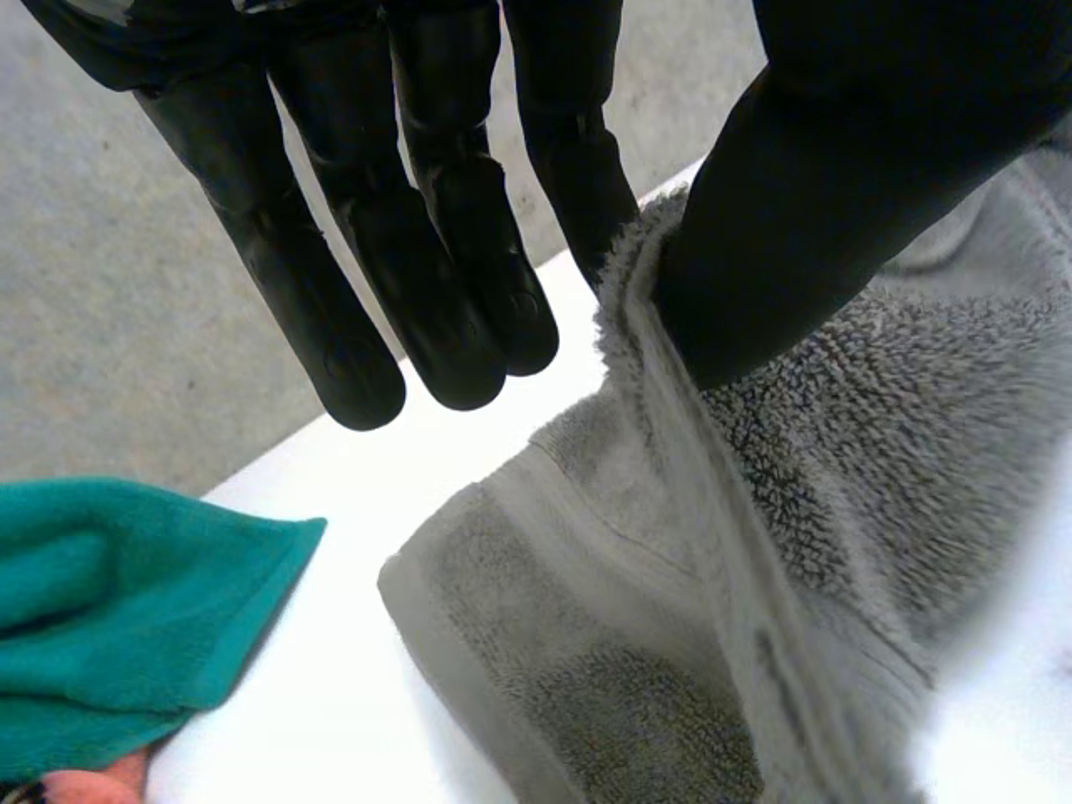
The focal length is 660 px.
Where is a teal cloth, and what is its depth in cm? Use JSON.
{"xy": [143, 593], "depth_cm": 38.2}
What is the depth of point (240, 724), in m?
0.309
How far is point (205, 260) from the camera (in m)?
0.646
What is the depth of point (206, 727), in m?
0.318
